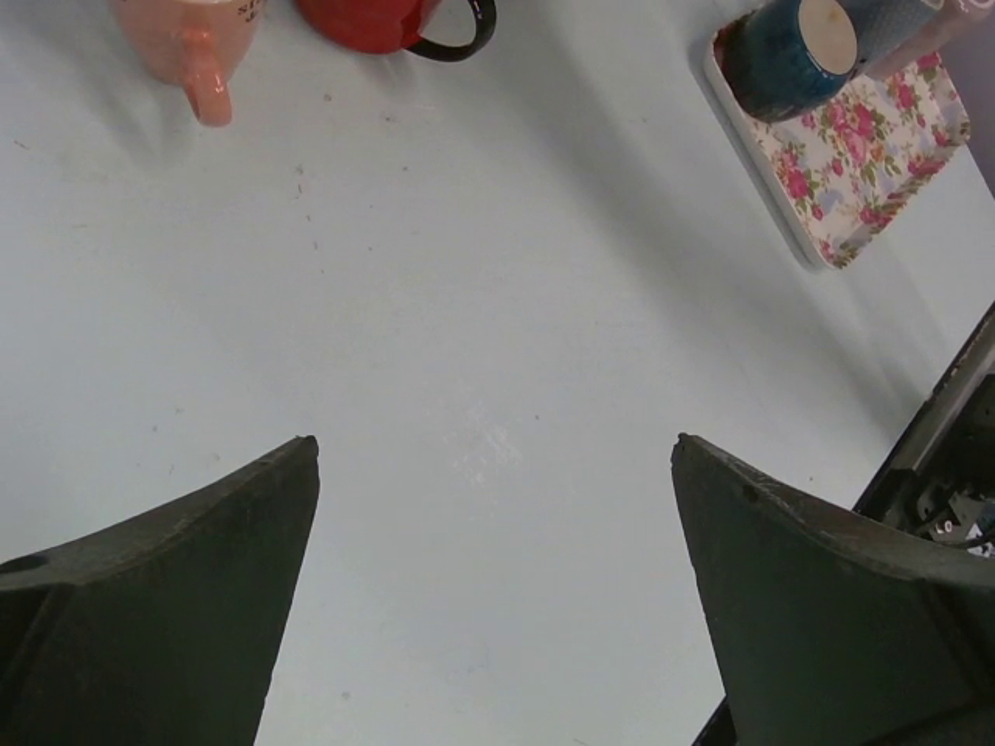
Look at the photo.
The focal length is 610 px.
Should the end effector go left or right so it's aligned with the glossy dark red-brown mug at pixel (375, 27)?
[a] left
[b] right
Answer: [a] left
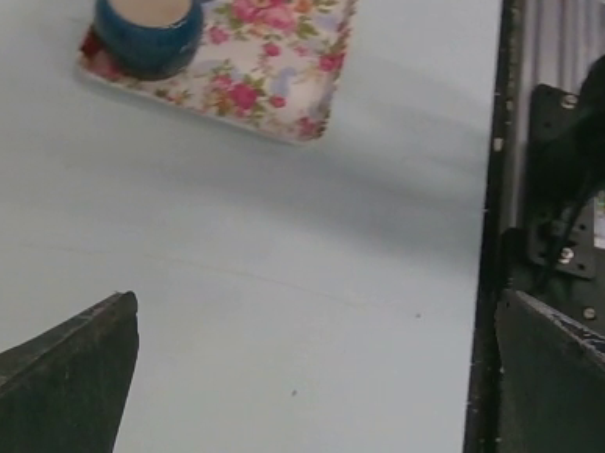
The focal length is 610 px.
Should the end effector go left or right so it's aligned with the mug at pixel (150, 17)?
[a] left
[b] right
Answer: [a] left
